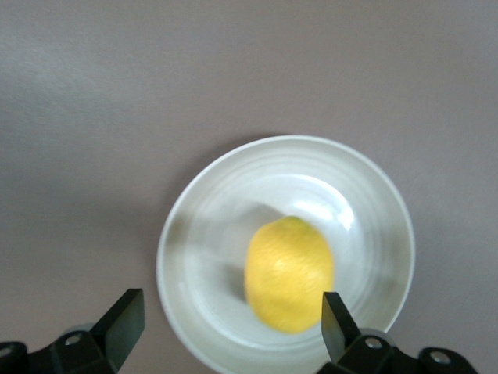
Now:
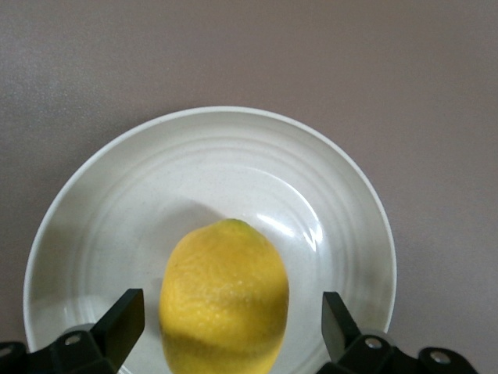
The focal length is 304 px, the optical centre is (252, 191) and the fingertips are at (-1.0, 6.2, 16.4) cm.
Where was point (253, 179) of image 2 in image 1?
[301, 182]
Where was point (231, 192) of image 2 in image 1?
[285, 193]
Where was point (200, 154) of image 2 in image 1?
[262, 168]
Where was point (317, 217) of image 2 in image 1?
[350, 208]
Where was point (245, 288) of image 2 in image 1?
[305, 262]
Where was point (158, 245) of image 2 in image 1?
[235, 234]
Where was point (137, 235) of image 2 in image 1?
[221, 229]
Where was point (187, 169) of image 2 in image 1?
[253, 179]
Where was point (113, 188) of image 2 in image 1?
[204, 198]
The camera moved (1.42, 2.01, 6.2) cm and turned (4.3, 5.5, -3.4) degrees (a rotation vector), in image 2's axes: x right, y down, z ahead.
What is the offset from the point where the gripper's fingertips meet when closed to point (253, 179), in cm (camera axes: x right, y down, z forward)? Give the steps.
In image 1: (301, 182)
Lens distortion: small
Without the rotation = (301, 182) rotated by (-4.3, -5.5, 3.4) degrees = (271, 207)
Parallax in y = 207 − 179 = 28 px
Pixels from centre = 207 − 191 = 16 px
Depth = (focal length × move down − pixels from centre × move ahead) ÷ parallax = (304 × 2.01 − 16 × 6.2) ÷ 28 = (611.04 − 99.2) ÷ 28 = 511.84 ÷ 28 = 18.3 cm
Right of the camera = (x − centre x) × depth ÷ focal length = (253 − 252) × 18.3 ÷ 304 = 0.1 cm
Down from the camera = (y − centre y) × depth ÷ focal length = (179 − 191) × 18.3 ÷ 304 = -0.7 cm
Offset = (right, down, depth) − fingertips = (0.1, -0.7, 18.3) − (-1.0, 6.2, 16.4) = (1.1, -6.9, 1.9) cm
Would the fingertips close on that exact spot? no
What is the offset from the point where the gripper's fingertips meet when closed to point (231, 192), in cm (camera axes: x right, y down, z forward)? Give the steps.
In image 1: (285, 193)
Lens distortion: small
Without the rotation = (285, 193) rotated by (-4.3, -5.5, 3.4) degrees = (255, 217)
Parallax in y = 217 − 192 = 25 px
Pixels from centre = 217 − 191 = 26 px
Depth = (focal length × move down − pixels from centre × move ahead) ÷ parallax = (304 × 2.01 − 26 × 6.2) ÷ 25 = (611.04 − 161.2) ÷ 25 = 449.84 ÷ 25 = 18.0 cm
Right of the camera = (x − centre x) × depth ÷ focal length = (231 − 252) × 18.0 ÷ 304 = -1.2 cm
Down from the camera = (y − centre y) × depth ÷ focal length = (192 − 191) × 18.0 ÷ 304 = 0.1 cm
Offset = (right, down, depth) − fingertips = (-1.2, 0.1, 18.0) − (-1.0, 6.2, 16.4) = (-0.2, -6.1, 1.6) cm
Would the fingertips close on that exact spot? no
